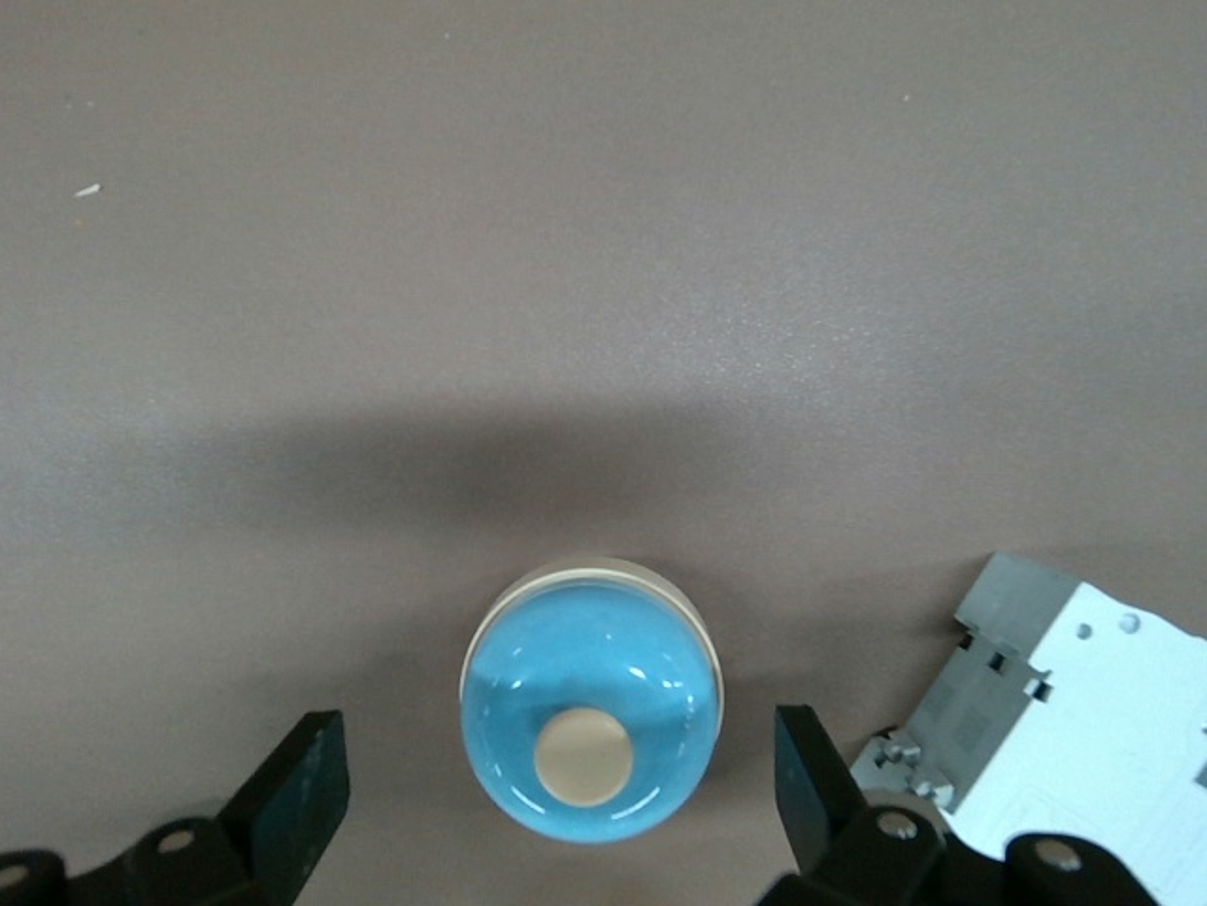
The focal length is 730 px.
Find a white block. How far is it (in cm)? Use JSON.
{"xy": [1066, 689], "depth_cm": 14.8}
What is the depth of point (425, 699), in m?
0.186
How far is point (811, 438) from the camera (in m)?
0.180
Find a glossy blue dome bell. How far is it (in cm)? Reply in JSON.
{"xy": [591, 733], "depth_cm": 14.5}
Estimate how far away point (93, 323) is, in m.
0.182
